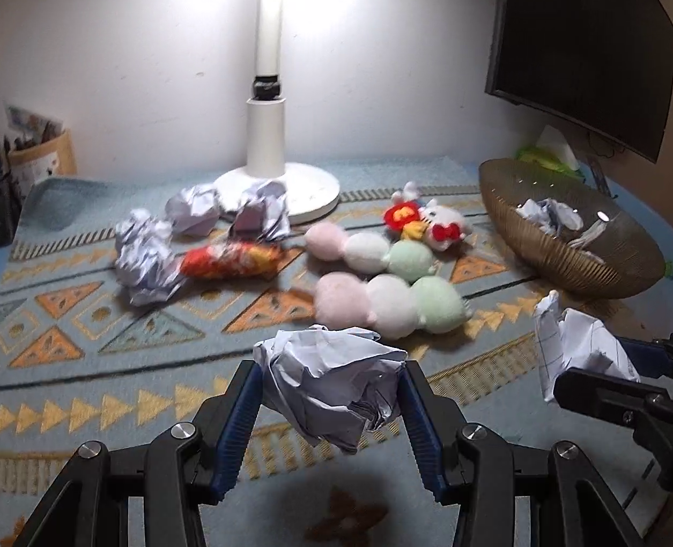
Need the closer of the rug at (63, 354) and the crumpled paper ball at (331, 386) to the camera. the crumpled paper ball
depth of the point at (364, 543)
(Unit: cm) 12.1 cm
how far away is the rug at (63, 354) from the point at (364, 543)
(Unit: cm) 24.1 cm
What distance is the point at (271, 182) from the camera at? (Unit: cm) 28.5 cm
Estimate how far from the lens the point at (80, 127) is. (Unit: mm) 311 mm
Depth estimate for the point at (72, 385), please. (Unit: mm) 164 mm
